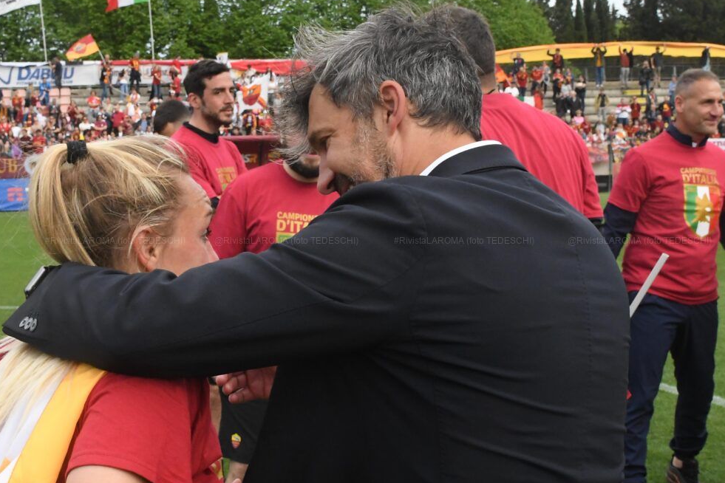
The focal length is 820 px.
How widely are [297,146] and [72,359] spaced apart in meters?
0.88

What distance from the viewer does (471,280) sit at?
1397 mm

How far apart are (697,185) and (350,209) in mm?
3863

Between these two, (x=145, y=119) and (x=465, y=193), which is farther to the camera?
(x=145, y=119)

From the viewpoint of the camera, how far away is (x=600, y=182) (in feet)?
77.3

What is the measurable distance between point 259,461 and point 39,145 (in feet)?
4.12

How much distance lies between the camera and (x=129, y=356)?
140 cm

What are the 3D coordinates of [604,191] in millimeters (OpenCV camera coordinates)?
(6824, -1404, 23090)

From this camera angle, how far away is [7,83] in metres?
37.1

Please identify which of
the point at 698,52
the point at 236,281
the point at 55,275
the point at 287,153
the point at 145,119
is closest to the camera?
the point at 236,281

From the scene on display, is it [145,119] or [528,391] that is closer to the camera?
[528,391]

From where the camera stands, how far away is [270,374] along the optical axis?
6.28ft

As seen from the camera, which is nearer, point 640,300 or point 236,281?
point 236,281

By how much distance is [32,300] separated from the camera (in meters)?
1.61

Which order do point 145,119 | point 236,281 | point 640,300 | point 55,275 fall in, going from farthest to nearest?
point 145,119 > point 640,300 > point 55,275 > point 236,281

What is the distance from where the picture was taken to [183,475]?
157cm

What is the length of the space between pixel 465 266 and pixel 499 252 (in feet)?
0.25

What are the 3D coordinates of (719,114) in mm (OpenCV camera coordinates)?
(2099, -750, 4823)

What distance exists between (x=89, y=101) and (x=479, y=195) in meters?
36.3

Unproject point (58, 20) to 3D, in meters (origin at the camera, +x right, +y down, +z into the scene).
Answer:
(-18.49, -13.47, 49.94)

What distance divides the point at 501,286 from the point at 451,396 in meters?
0.21

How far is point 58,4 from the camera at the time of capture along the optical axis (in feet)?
166

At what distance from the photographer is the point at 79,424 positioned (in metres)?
1.52
